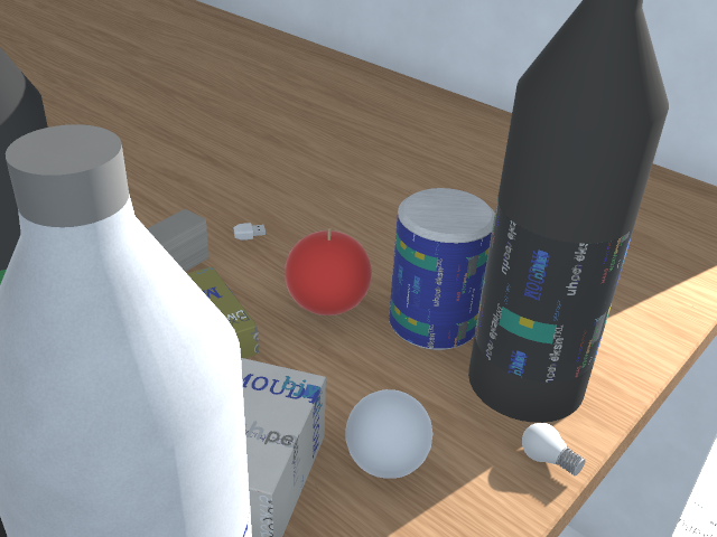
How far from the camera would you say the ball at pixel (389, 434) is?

48.2cm.

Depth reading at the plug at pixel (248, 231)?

73.3cm.

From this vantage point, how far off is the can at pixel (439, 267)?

57.1cm.

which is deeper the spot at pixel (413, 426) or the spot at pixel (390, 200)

The spot at pixel (390, 200).

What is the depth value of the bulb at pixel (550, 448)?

51.6cm.

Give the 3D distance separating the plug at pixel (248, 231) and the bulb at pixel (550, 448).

35.1cm.

